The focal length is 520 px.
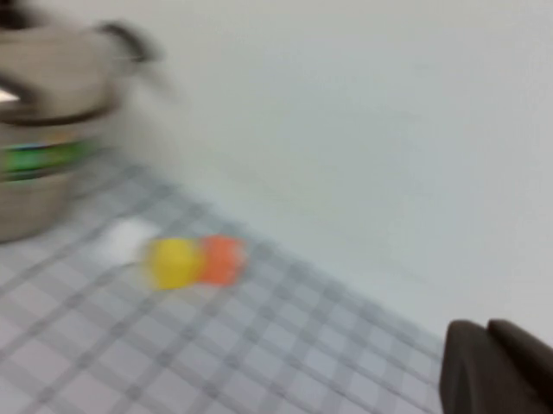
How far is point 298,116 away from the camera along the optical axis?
579 millimetres

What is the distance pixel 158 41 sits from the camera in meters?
0.601

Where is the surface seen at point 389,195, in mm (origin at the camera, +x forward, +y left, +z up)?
(581, -127, 25)

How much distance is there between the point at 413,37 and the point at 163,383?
1.274 feet

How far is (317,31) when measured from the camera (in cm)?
53.4

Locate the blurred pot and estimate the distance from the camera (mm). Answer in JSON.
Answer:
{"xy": [39, 172], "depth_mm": 449}

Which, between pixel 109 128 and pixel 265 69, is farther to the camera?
pixel 109 128

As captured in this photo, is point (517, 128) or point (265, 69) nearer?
point (517, 128)

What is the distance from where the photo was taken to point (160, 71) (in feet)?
2.019

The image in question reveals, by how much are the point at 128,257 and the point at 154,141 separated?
0.629 feet

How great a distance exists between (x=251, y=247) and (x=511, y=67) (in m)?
0.334

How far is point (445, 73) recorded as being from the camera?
50.7 centimetres

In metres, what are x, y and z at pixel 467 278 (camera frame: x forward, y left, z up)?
(0.592, -0.216, -0.067)

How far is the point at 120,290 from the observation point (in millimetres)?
494

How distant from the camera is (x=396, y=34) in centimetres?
50.8

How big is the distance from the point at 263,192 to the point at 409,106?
0.199 meters

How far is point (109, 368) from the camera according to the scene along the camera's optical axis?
0.425m

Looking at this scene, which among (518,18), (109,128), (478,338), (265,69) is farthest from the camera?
(109,128)
